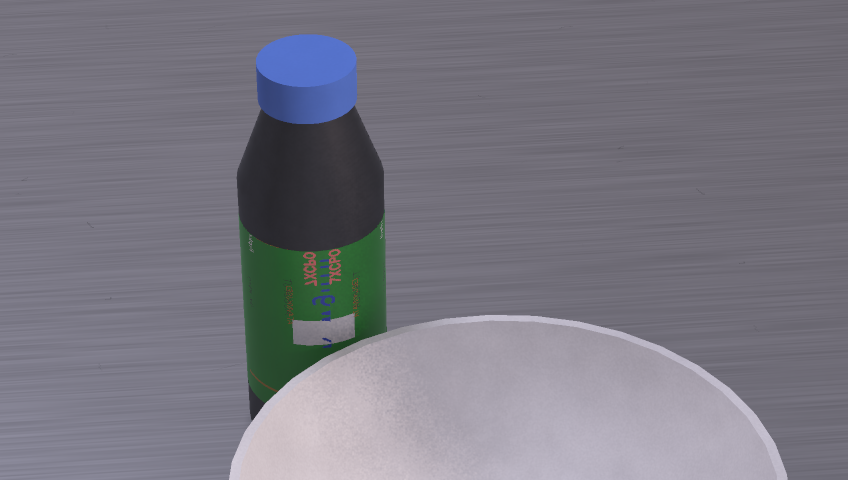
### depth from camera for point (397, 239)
93.6 centimeters.

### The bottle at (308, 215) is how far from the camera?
78.7 centimeters.

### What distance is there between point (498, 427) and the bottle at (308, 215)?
9.5 centimeters.

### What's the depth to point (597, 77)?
102.5 centimeters.

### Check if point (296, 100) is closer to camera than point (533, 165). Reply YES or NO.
YES.

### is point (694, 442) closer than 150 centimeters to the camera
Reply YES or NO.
YES.

